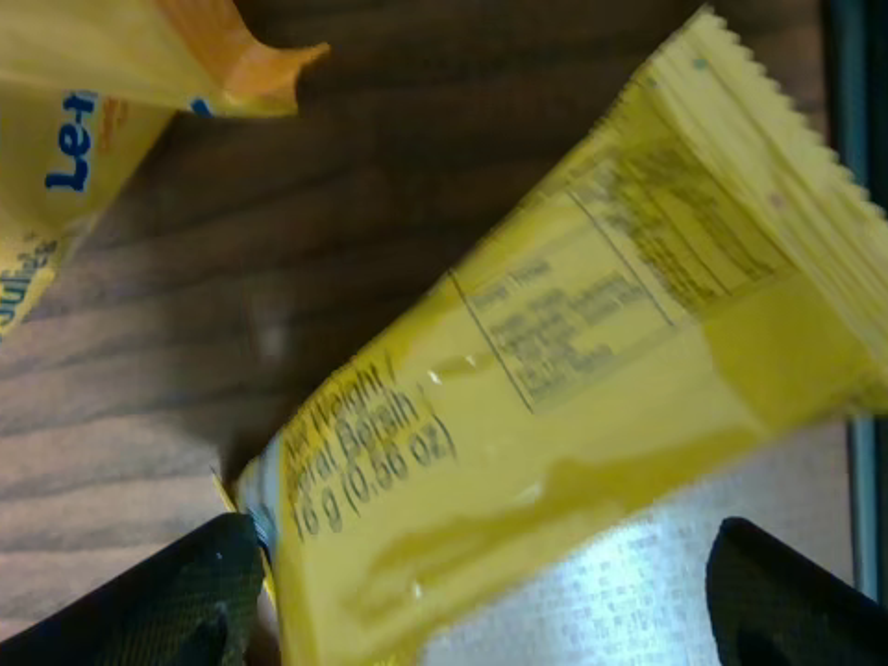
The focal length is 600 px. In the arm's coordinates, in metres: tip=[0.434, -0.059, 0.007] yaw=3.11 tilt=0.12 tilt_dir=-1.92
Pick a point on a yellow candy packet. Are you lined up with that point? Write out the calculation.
Yellow candy packet: pixel (37, 86)
Spot straight below the gripper: (473, 546)
Error right in the image ≈ -0.044 m
Error up in the image ≈ 0.067 m
Image right, in the arm's axes = (cos(yaw), sin(yaw)) = (cos(3.11), sin(3.11)) = (-1.000, 0.032)
Image up, in the arm's axes = (-sin(yaw), cos(yaw)) = (-0.032, -1.000)
Move = error right · image right + error up · image up = -0.044 · (-1.000, 0.032) + 0.067 · (-0.032, -1.000) = (0.042, -0.068) m
New position = tip + move = (0.434, -0.059) + (0.042, -0.068) = (0.476, -0.127) m
Length of the move = √(0.042² + (-0.068)²) = 0.080 m
Lined up (within 0.02 m)? 0.080 ≥ 0.02, so no
